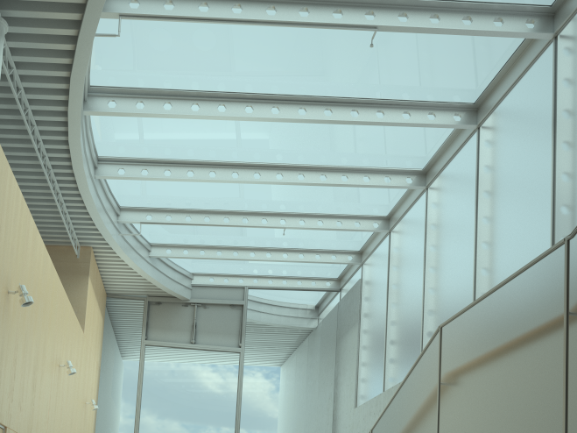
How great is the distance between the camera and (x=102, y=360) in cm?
1430

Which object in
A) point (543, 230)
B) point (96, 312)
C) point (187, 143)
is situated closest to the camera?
point (543, 230)

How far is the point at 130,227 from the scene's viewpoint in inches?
491

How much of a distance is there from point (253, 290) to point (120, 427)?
152 inches

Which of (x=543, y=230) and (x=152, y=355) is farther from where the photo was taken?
(x=152, y=355)

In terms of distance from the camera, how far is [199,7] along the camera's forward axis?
752cm

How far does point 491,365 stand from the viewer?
4.01m

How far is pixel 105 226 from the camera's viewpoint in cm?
1107

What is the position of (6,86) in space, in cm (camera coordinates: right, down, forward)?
(-276, -123, 775)

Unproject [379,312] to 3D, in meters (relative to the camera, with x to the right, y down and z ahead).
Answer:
(1.50, 1.55, 12.42)

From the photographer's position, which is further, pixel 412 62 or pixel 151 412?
pixel 151 412

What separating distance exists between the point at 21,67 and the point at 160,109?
1791mm

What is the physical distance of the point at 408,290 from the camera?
11.0 meters

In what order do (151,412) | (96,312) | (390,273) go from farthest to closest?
(151,412)
(96,312)
(390,273)

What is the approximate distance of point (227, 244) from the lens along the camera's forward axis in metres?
13.6

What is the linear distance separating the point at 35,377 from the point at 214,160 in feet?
13.3

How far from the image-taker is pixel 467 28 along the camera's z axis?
7644mm

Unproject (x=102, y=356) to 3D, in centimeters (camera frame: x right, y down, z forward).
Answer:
(-366, 264, 1433)

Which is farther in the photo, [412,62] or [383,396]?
[383,396]

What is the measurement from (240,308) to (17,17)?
9159 mm

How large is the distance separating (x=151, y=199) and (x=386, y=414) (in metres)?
6.76

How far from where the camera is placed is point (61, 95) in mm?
7824

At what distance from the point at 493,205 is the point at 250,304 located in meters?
7.55
